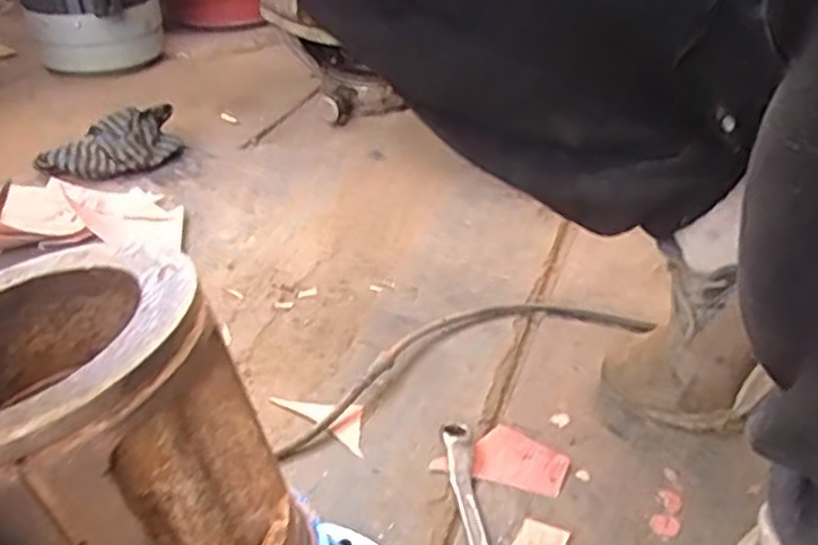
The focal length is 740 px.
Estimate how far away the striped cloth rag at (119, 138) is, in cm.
108.7
